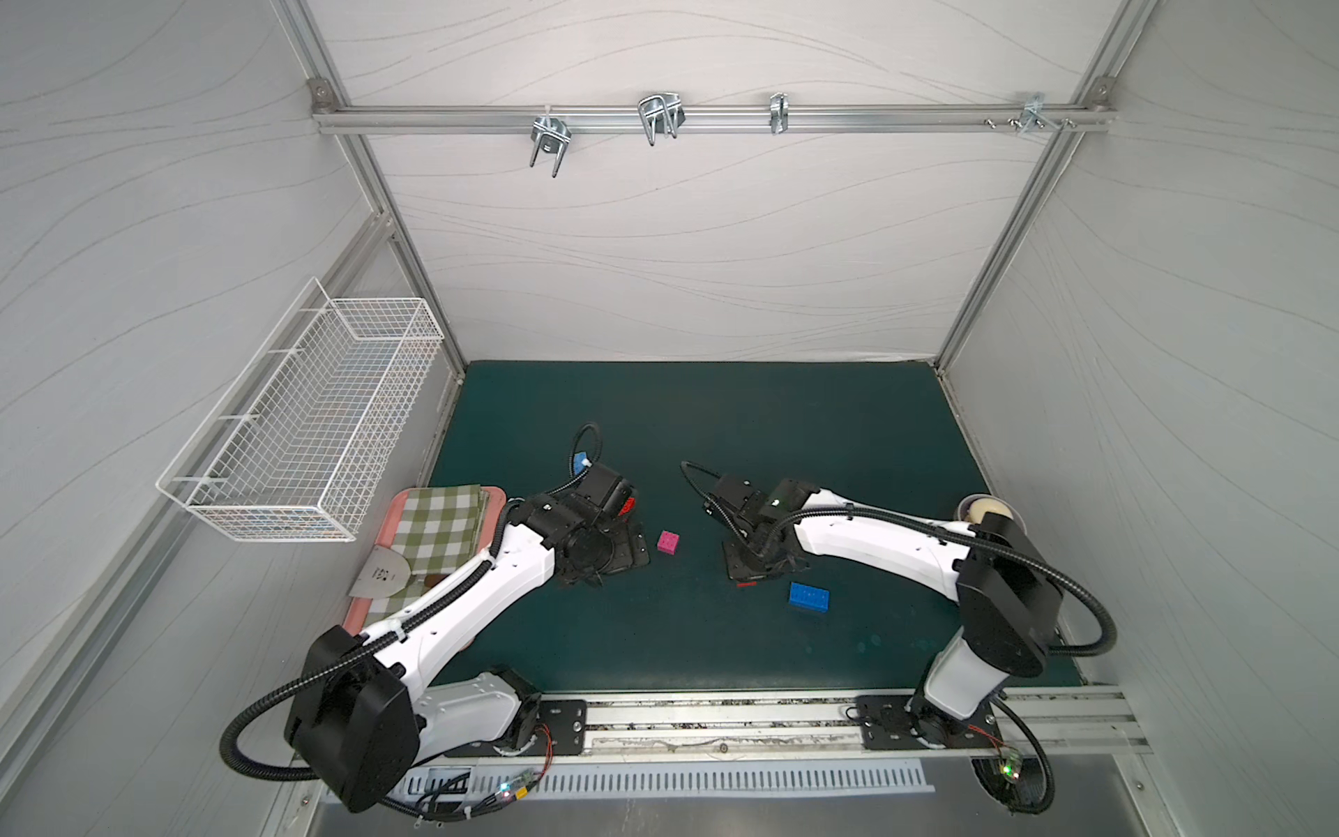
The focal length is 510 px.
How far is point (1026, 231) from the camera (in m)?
0.984
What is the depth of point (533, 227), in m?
0.994
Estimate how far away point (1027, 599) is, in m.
0.479
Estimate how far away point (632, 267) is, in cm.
108.4
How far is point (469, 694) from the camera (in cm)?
57.3
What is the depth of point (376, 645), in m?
0.415
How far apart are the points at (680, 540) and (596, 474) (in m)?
0.343
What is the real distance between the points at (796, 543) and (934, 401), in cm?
76.7
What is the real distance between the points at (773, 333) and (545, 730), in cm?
91.2
